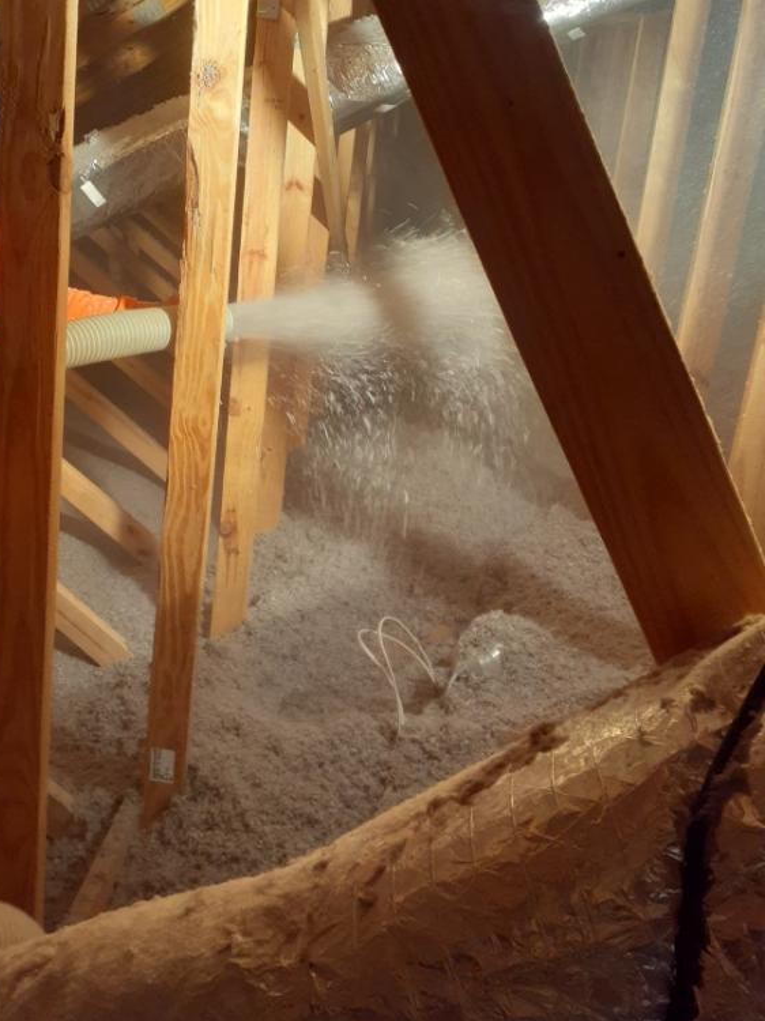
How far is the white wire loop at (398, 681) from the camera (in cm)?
280.3
